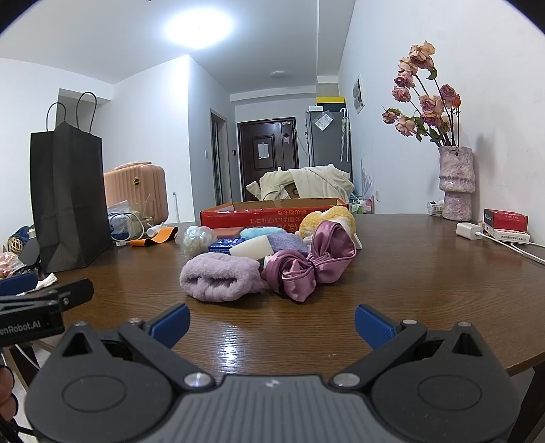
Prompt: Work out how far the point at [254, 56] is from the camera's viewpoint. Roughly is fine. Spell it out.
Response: Two hundred eighty-three centimetres.

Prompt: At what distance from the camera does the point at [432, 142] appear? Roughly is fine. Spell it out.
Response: Ninety centimetres.

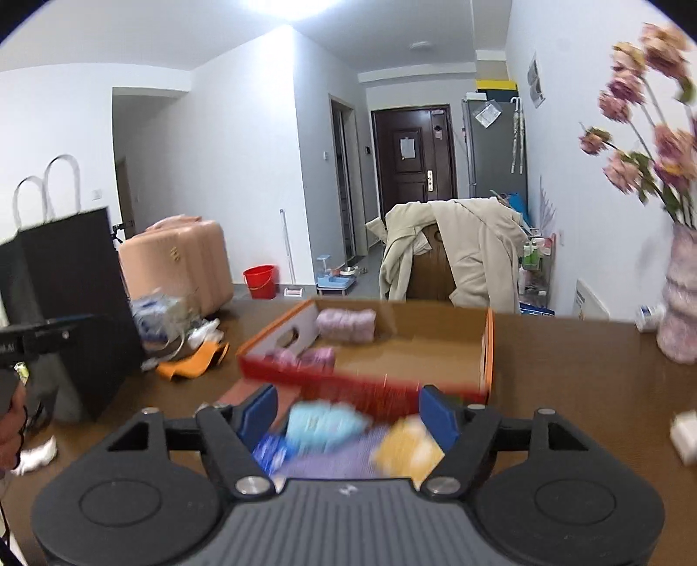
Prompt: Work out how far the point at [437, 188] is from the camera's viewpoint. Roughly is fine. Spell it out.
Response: Four hundred thirty-five centimetres.

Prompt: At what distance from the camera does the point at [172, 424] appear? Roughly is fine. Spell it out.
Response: Eight centimetres.

